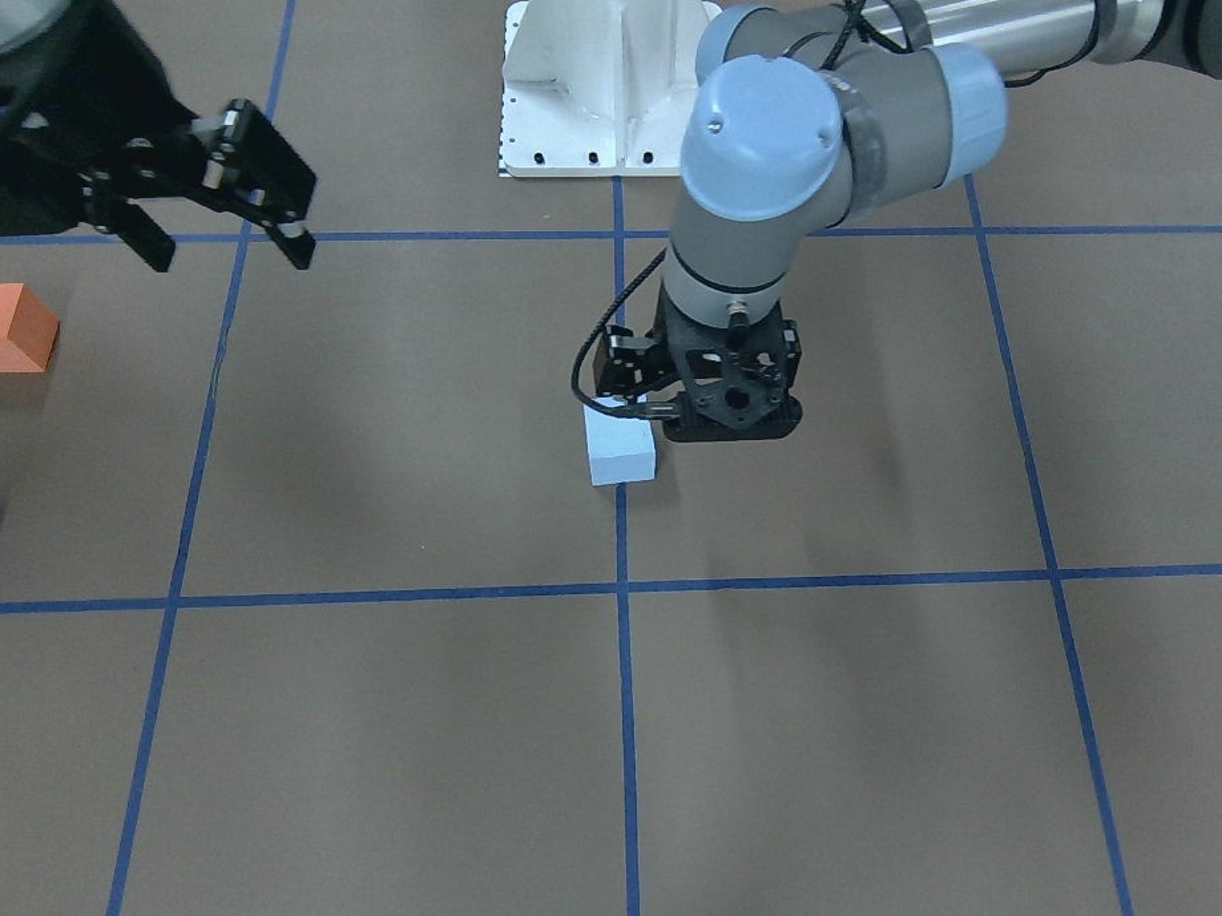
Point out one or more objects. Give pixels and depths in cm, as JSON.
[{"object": "orange foam block", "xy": [1, 327], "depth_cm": 84.4}]
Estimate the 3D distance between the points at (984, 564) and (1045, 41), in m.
0.44
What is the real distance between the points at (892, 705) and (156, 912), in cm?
61.4
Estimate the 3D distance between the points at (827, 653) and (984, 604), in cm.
15.7
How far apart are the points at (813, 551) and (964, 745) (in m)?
0.21
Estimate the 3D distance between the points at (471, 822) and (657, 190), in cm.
67.6
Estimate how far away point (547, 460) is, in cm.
88.3
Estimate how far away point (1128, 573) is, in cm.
86.4
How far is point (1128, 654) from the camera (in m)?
0.83
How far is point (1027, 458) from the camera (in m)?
0.91
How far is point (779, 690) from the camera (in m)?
0.80
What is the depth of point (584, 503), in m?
0.87
